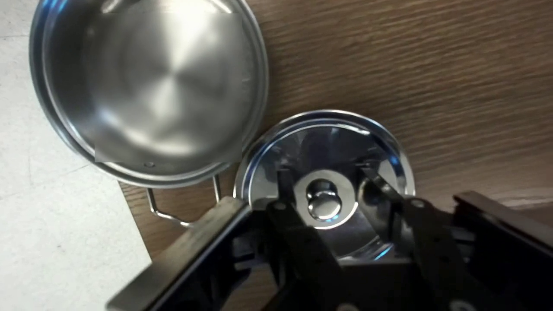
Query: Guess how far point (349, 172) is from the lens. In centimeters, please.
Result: 15.6 centimeters
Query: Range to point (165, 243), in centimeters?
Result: 18.6 centimeters
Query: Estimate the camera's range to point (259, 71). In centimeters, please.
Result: 14.3 centimeters
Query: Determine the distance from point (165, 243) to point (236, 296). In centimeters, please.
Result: 5.4 centimeters
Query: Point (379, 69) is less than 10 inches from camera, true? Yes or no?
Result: yes
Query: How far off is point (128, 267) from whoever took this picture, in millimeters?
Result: 1003 millimeters
